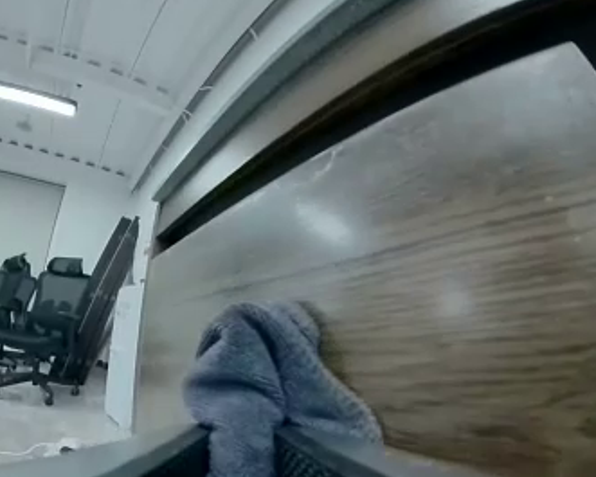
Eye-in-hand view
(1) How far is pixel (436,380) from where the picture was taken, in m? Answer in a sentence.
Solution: The camera is separated from pixel (436,380) by 0.068 metres.
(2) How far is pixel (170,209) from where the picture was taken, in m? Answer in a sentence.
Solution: The camera is separated from pixel (170,209) by 0.281 metres.
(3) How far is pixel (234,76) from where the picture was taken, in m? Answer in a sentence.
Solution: The camera is separated from pixel (234,76) by 1.872 metres.
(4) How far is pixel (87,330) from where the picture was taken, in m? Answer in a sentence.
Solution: The camera is separated from pixel (87,330) by 1.752 metres.
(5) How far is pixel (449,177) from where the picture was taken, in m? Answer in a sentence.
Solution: The camera is separated from pixel (449,177) by 0.087 metres.
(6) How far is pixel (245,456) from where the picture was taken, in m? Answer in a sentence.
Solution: The camera is separated from pixel (245,456) by 0.075 metres.
